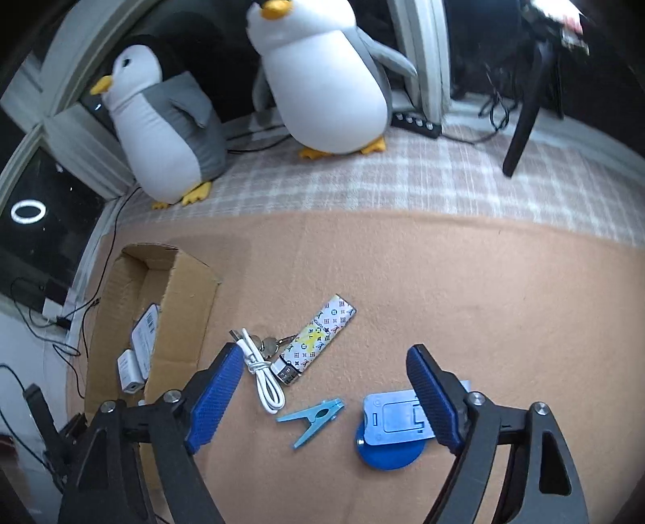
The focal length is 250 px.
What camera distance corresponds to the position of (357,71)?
168 mm

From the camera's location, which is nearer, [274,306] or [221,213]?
[274,306]

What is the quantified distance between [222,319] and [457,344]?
0.707 ft

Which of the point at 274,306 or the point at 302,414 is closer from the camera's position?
the point at 302,414

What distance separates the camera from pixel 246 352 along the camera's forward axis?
19.2 cm

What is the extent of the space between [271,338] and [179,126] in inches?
11.78

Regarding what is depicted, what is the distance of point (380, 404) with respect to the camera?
14.9cm

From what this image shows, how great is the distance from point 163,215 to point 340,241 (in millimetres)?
333

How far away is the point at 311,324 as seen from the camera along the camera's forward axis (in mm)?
195

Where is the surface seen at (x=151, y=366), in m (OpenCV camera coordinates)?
(-0.143, 0.072, 0.163)

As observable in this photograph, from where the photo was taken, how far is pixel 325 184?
0.260m

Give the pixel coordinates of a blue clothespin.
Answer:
[315, 419]

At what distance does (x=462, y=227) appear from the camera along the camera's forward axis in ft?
0.633

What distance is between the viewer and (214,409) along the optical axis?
7.7cm

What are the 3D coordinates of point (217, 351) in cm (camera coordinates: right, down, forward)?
(-10.5, 7.0, 22.3)

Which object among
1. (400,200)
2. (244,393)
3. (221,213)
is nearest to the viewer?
(244,393)

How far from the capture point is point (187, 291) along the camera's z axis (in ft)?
0.675

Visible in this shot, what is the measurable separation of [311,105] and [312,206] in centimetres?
10.8
